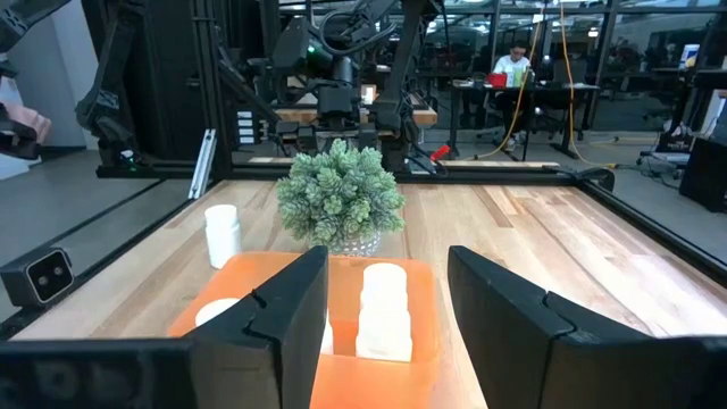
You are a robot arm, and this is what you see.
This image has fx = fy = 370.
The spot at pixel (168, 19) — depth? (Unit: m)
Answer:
2.87 meters or so.
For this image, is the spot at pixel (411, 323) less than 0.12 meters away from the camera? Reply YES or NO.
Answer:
NO
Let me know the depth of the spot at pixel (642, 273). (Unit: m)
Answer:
The spot at pixel (642, 273) sits about 0.44 meters away.
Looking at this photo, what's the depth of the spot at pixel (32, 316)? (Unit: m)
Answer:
That's 0.37 meters.
